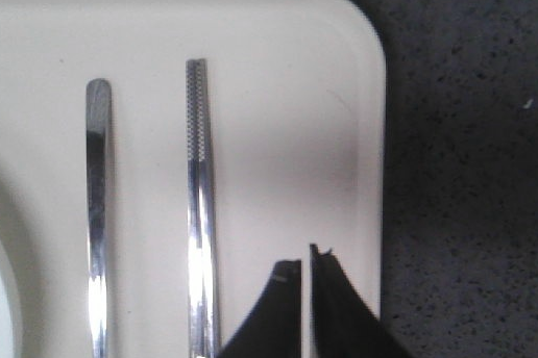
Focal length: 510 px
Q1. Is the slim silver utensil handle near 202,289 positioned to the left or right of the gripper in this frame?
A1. left

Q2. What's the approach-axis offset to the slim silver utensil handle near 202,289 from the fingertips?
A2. 8.4 cm

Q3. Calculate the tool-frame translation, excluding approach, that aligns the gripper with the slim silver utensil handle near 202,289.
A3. 4.3 cm left, 5.7 cm down

